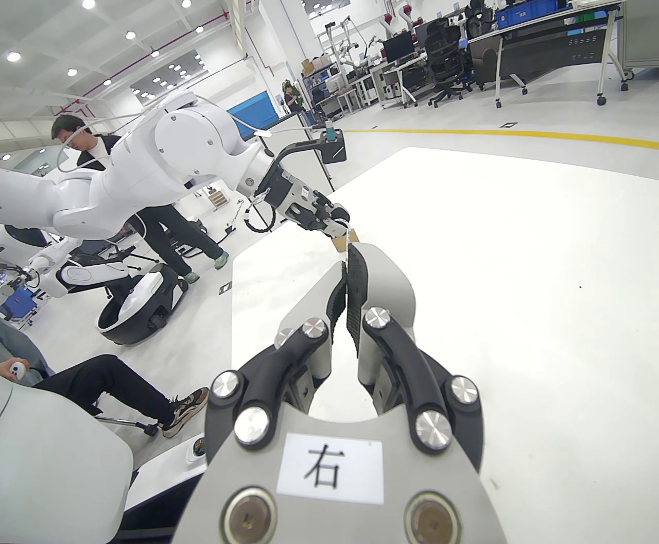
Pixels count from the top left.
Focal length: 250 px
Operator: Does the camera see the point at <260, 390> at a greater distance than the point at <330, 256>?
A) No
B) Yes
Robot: A) No
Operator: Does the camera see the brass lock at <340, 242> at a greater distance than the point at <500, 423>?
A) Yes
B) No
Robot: A) Yes
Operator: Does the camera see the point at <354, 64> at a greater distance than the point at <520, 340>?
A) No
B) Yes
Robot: B) Yes
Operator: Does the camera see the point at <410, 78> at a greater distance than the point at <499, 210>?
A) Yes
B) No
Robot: A) Yes
